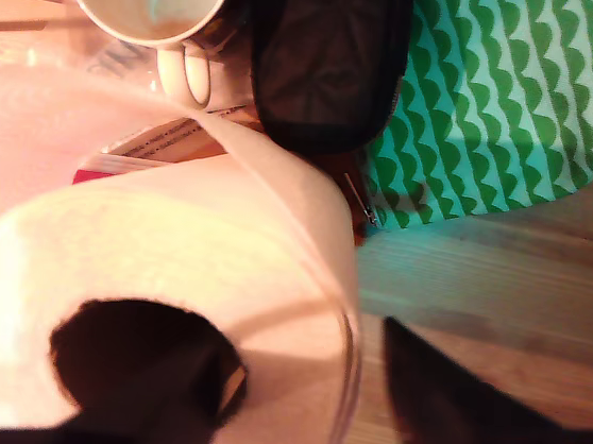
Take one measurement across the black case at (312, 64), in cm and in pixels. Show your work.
Actual span ≈ 8.1 cm
Endpoints: (253, 64), (405, 64)
Apparent span = 405 - 253 = 152 px
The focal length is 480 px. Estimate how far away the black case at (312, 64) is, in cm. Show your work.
Distance = focal length × actual span / apparent span = 480 × 8.1 / 152 = 25.6 cm
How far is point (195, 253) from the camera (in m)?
0.106
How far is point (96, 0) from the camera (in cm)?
23.3
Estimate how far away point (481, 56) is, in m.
0.278
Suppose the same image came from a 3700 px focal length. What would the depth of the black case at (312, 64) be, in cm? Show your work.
Distance = focal length × actual span / apparent span = 3700 × 8.1 / 152 = 197.2 cm
